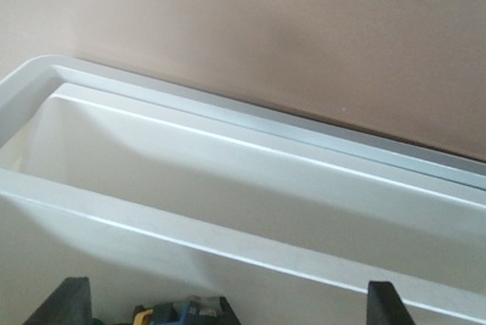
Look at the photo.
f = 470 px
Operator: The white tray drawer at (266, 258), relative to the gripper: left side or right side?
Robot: Right
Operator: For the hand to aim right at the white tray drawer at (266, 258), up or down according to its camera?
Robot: Up
